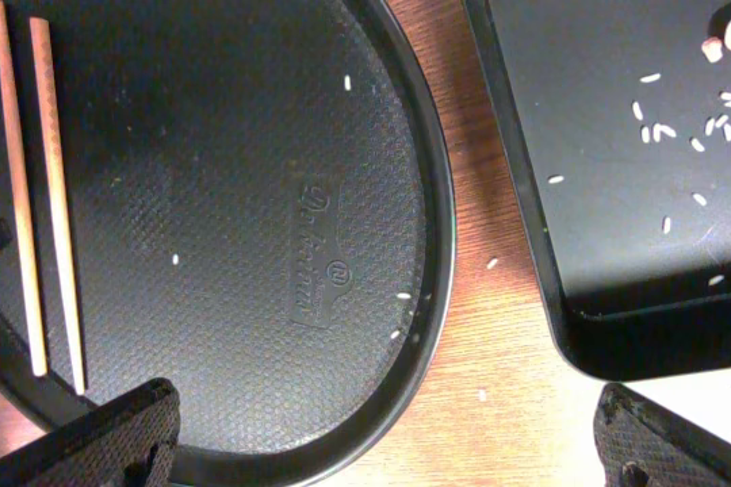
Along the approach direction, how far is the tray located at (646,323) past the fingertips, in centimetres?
approximately 9.4cm

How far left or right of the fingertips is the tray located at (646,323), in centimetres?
11.8cm right

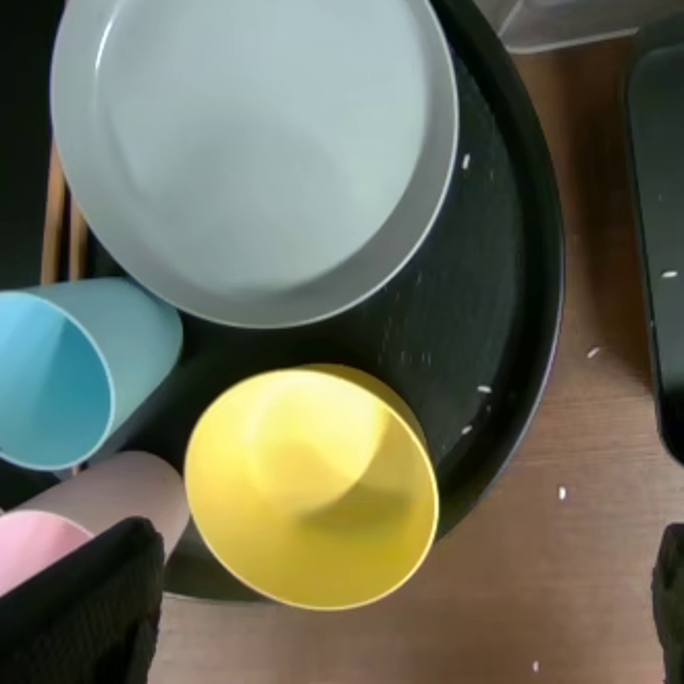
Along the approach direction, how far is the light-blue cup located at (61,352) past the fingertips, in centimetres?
approximately 21.7cm

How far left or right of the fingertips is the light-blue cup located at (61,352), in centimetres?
16.9cm left

